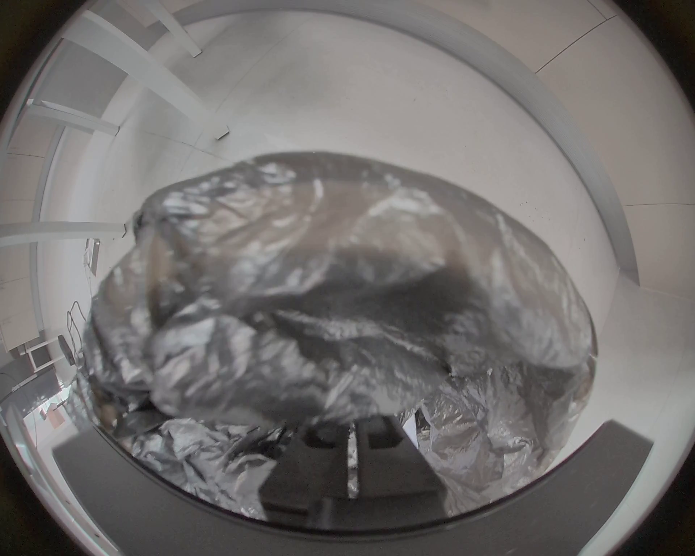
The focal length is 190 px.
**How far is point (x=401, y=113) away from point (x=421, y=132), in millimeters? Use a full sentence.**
The straight-line distance between point (x=401, y=113) and point (x=421, y=132) is 49 millimeters.

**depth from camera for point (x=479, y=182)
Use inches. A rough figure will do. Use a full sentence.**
The camera sees point (x=479, y=182) at a depth of 10 inches.

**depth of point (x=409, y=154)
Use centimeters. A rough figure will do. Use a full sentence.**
Point (x=409, y=154) is at a depth of 26 centimeters.

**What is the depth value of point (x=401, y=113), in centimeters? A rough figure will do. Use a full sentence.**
The camera is separated from point (x=401, y=113) by 25 centimeters.

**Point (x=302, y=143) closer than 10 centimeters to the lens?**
no

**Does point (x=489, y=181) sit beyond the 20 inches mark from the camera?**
no

